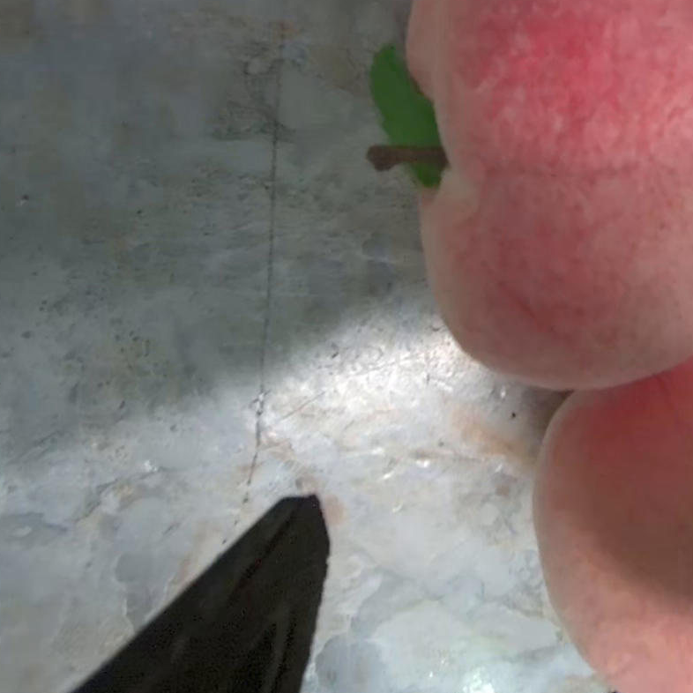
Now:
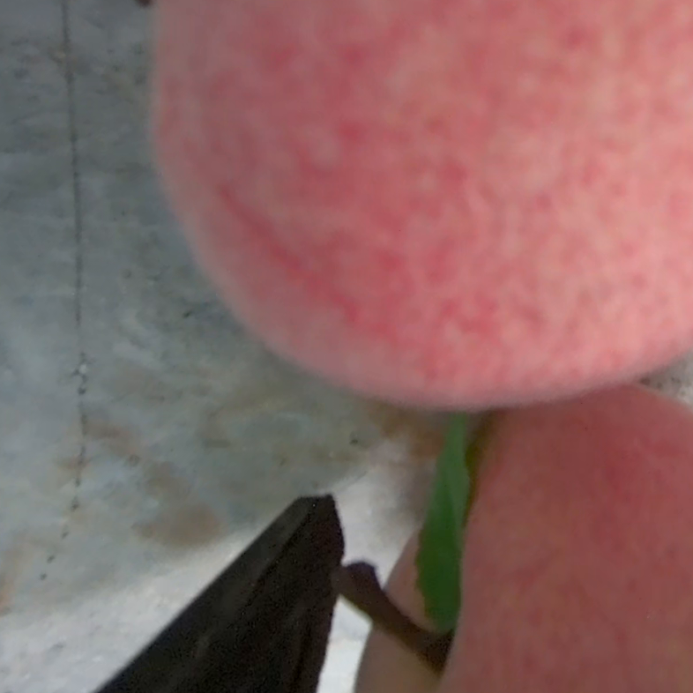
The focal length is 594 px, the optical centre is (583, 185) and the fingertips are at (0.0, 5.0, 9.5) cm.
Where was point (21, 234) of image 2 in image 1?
[231, 304]
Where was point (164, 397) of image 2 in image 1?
[314, 415]
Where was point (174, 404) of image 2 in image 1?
[320, 420]
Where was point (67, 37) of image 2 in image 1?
[274, 172]
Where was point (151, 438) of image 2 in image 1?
[302, 447]
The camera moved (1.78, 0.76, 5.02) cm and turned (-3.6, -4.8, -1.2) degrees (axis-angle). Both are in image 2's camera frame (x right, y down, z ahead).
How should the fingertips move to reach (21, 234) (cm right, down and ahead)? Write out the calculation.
In image 1: (231, 304)
Lens distortion: small
Corrected for the turn = (231, 304) rotated by (3.6, 4.8, 1.2) degrees = (296, 255)
Shift in x = 296 − 21 = 275 px
Pixels from centre = 296 − 583 = -287 px
Depth = (focal length × move right − pixels from centre × move ahead) ÷ shift = (594 × 1.78 − (-287) × 5.02) ÷ 275 = (1057.32 − (-1440.74)) ÷ 275 = 2498.06 ÷ 275 = 9.1 cm
Right of the camera = (x − centre x) × depth ÷ focal length = (21 − 583) × 9.1 ÷ 594 = -8.6 cm
Down from the camera = (y − centre y) × depth ÷ focal length = (234 − 185) × 9.1 ÷ 594 = 0.8 cm
Offset = (right, down, depth) − fingertips = (-8.6, 0.8, 9.1) − (0.0, 5.0, 9.5) = (-8.6, -4.2, -0.4) cm
Between the fingers? no
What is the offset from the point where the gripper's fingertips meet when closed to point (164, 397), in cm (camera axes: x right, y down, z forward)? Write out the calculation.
In image 1: (314, 415)
Lens distortion: small
Corrected for the turn = (314, 415) rotated by (3.6, 4.8, 1.2) degrees = (373, 361)
Shift in x = 373 − 164 = 209 px
Pixels from centre = 373 − 583 = -210 px
Depth = (focal length × move right − pixels from centre × move ahead) ÷ shift = (594 × 1.78 − (-210) × 5.02) ÷ 209 = (1057.32 − (-1054.2)) ÷ 209 = 2111.52 ÷ 209 = 10.1 cm
Right of the camera ≈ -7.1 cm
Down from the camera ≈ 3.4 cm
Offset = (right, down, depth) − fingertips = (-7.1, 3.4, 10.1) − (0.0, 5.0, 9.5) = (-7.1, -1.6, 0.6) cm
Between the fingers? no
